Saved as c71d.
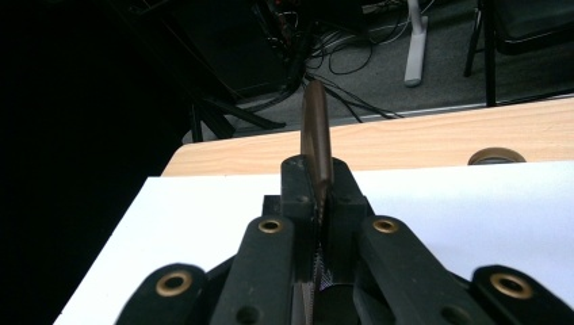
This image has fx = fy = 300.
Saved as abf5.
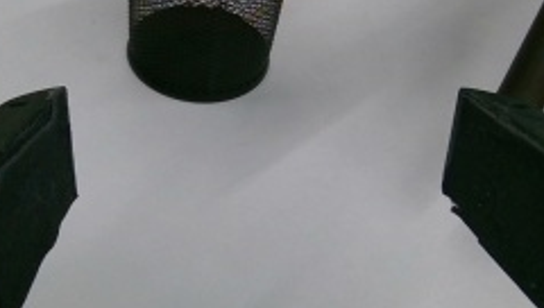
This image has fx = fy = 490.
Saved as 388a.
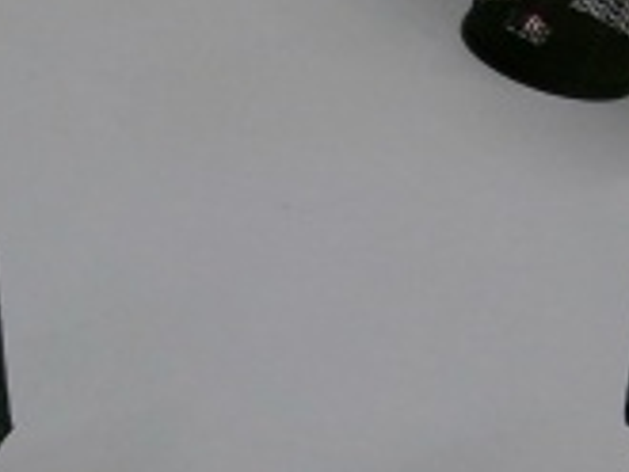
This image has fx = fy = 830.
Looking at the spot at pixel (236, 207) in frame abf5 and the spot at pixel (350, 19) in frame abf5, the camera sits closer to the spot at pixel (236, 207) in frame abf5.
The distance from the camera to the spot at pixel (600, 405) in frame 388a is 22 cm.
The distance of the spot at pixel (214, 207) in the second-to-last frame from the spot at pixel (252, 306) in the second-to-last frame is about 5 cm.
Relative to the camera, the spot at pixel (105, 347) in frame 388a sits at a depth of 20 cm.
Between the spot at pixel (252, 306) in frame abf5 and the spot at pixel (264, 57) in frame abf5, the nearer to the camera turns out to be the spot at pixel (252, 306) in frame abf5.
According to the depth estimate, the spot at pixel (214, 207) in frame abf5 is 22 cm from the camera.
